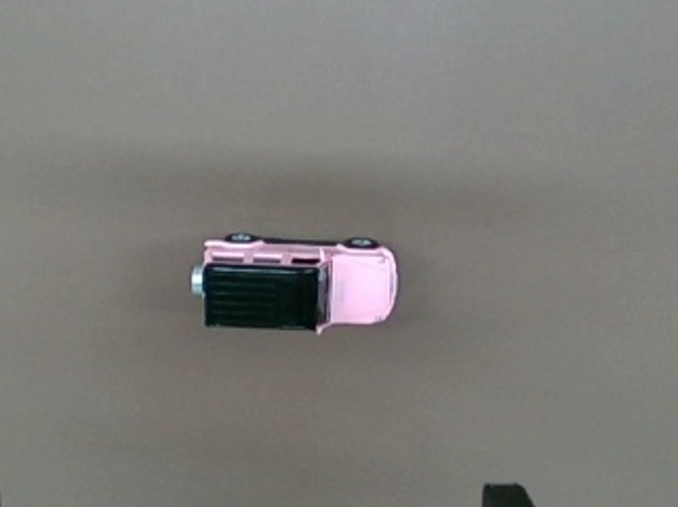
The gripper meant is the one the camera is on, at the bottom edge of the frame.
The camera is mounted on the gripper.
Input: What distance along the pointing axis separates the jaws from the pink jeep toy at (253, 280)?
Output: 13.4 inches
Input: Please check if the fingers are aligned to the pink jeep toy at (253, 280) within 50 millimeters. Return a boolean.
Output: true
